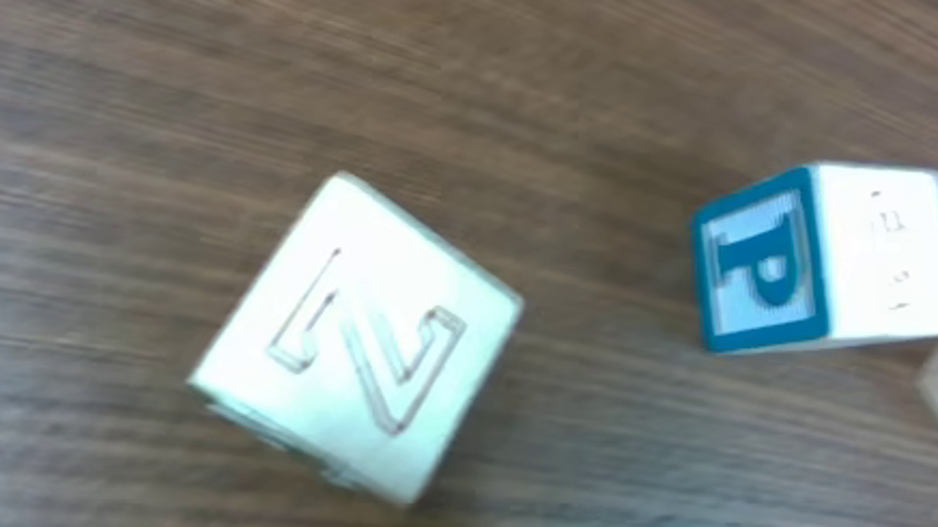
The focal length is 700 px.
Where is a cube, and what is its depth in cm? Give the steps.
Pixel: (825, 261)
Edges: (816, 164), (834, 346)
Size in the image = sqrt((834 - 816)^2 + (346 - 164)^2) = 183 px
Real size: about 3.0 cm
Depth = focal length * real size / size in the image = 700 * 3.0 / 183 = 11.5 cm
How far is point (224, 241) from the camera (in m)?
0.109
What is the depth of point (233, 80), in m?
0.113
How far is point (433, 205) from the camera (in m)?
0.122
